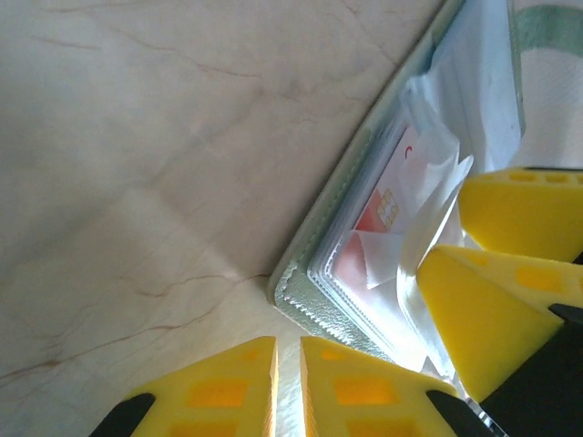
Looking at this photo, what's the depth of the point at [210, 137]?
77mm
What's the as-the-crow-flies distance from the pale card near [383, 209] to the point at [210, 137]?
59mm
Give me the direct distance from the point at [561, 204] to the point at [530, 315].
81mm
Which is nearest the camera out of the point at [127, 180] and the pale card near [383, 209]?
the point at [127, 180]
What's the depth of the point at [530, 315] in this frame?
81mm
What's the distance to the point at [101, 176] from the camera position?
64mm
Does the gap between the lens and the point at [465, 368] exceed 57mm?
yes
